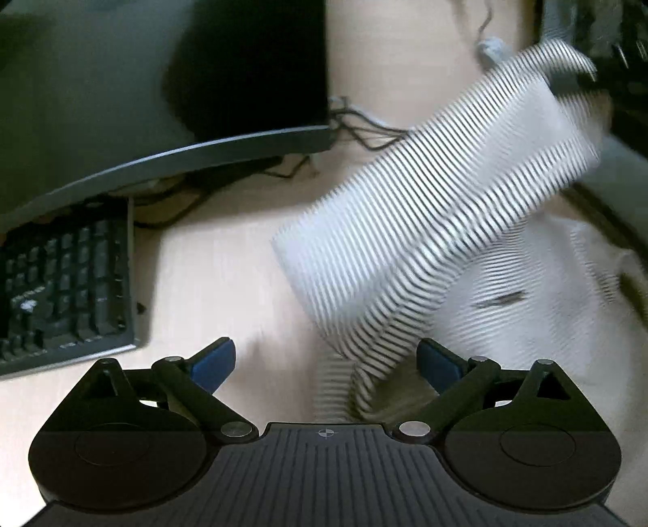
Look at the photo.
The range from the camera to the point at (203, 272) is 233 mm.
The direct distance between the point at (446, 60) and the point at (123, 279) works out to 495 mm.
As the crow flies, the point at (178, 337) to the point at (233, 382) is 53 mm.
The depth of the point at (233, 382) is 170 mm.
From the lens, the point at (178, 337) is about 189 mm away.
